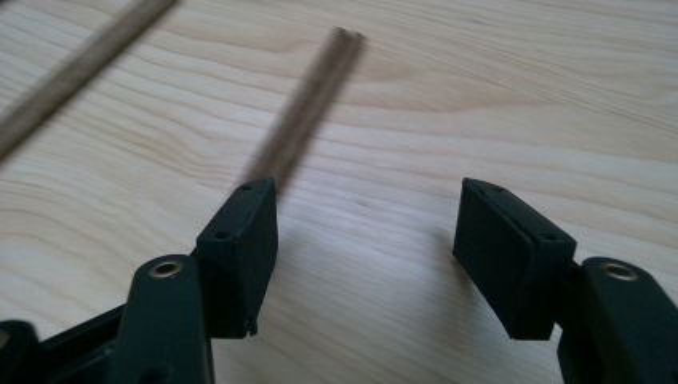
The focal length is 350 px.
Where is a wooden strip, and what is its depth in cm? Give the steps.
Location: (90, 60)
Edges: (70, 61), (89, 81)
Apparent size = √((89 − 70)² + (81 − 61)²) = 28 px
Physical size ≈ 1.2 cm
Depth = focal length × physical size ÷ apparent size = 350 × 1.2 ÷ 28 = 15.0 cm
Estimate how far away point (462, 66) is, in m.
0.151
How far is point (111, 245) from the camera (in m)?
0.112
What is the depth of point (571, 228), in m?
0.112
